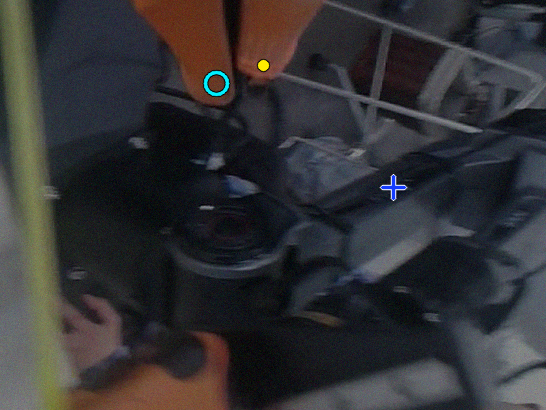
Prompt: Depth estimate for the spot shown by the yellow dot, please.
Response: about 9.9 centimeters

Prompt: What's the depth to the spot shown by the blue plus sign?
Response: about 42.3 centimeters

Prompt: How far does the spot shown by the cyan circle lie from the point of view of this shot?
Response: about 10.6 centimeters

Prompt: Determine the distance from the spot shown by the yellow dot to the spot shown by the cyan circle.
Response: about 1.1 centimeters

